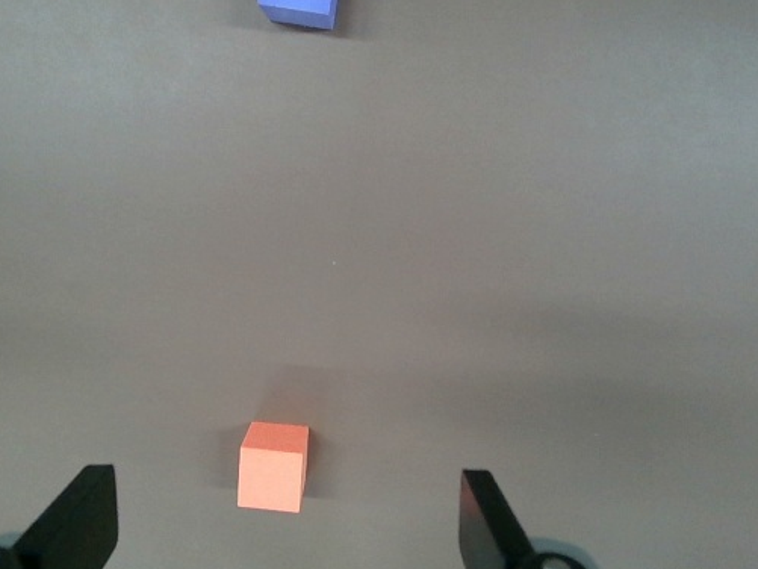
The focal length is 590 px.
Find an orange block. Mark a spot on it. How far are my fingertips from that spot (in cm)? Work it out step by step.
Where the fingertips would meet: pixel (293, 480), depth: about 16.4 cm
Orange block: pixel (273, 465), depth: about 55.9 cm
Ahead = object depth - fingertip depth = 55.9 - 16.4 = 39.5 cm
Right of the fingertips: about -4.6 cm
Down from the fingertips: about 13.0 cm
Straight-line distance = sqrt(ahead^2 + right^2 + down^2) = sqrt(39.5^2 + (-4.6)^2 + 13.0^2) = 41.8 cm
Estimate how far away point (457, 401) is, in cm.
59.9
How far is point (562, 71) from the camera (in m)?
0.532
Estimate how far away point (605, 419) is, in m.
0.596
